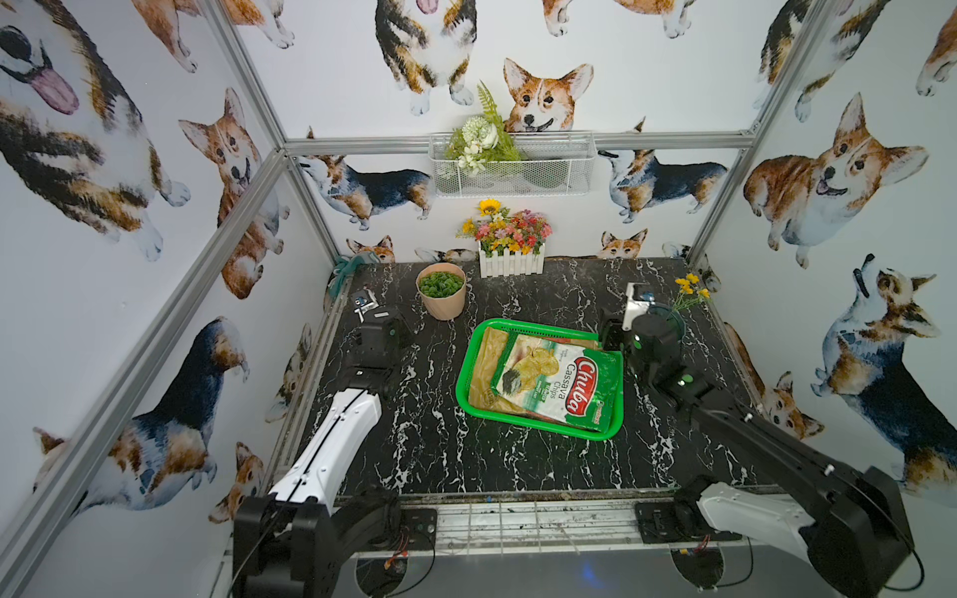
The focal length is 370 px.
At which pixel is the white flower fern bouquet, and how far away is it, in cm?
(481, 141), 79.9 cm
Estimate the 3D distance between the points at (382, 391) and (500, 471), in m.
0.39
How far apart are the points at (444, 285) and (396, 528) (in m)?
0.57
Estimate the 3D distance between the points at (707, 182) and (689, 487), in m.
0.81
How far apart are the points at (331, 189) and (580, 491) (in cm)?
101.1
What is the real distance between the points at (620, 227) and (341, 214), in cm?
85.7
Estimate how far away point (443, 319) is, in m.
1.08
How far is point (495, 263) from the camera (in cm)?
115.6
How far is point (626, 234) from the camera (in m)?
1.22
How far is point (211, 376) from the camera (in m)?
0.70
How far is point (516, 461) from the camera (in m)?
0.84
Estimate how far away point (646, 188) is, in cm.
108.2
